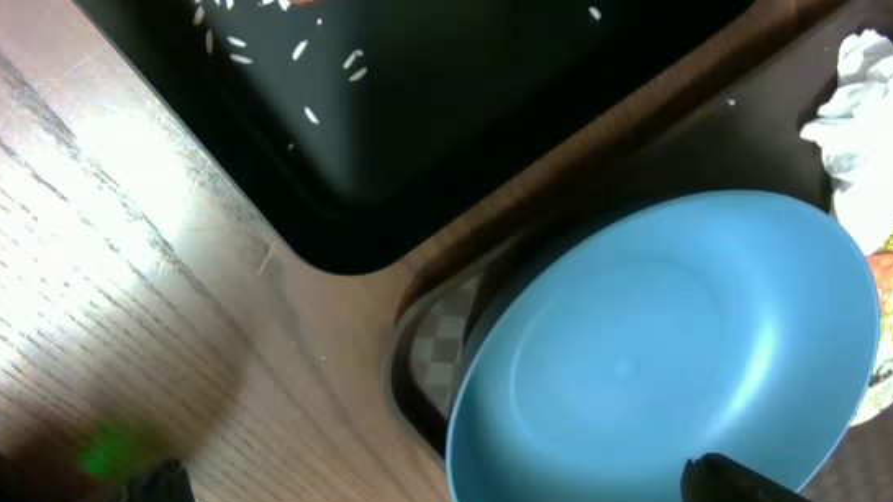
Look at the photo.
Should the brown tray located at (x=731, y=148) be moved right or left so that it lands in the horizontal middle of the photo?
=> left
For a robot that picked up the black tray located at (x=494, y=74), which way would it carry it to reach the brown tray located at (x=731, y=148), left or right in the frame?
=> right
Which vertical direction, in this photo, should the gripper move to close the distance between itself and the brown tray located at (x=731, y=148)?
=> up
